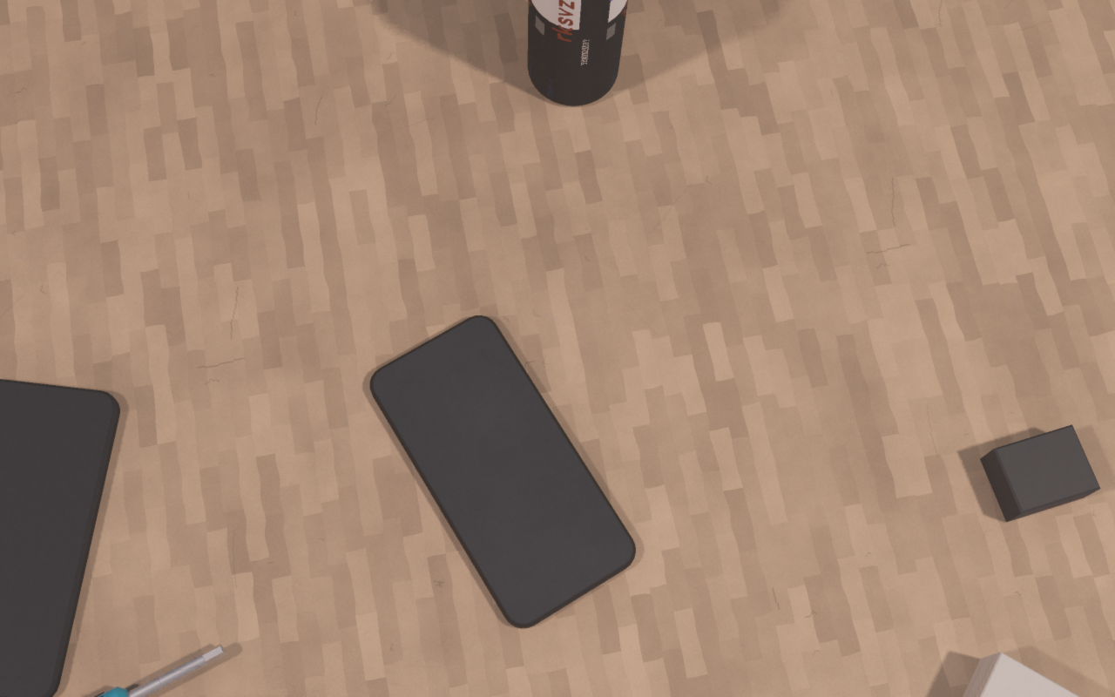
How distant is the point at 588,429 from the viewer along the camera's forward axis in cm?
72.6

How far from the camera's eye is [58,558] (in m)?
0.688

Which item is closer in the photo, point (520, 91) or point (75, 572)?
point (75, 572)

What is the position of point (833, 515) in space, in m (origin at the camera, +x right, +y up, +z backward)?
(0.145, -0.088, -0.715)

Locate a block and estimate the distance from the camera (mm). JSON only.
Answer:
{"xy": [1039, 473], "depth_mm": 700}

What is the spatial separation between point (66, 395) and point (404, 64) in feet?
0.872

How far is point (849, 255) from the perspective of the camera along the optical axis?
76.2 centimetres

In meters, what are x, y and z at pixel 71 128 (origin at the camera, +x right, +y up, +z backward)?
(-0.276, 0.125, -0.774)

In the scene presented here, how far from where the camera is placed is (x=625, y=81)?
2.604 ft

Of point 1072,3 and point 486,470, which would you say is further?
point 1072,3

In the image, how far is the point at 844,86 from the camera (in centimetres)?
79.6

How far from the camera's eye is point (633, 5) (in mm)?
810

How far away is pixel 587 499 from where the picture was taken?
0.705 m

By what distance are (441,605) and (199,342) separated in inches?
7.64

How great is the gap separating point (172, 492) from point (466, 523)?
0.507 feet

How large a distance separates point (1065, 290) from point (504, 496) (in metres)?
0.334

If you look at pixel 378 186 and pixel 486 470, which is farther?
pixel 378 186

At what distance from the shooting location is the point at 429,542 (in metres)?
0.704
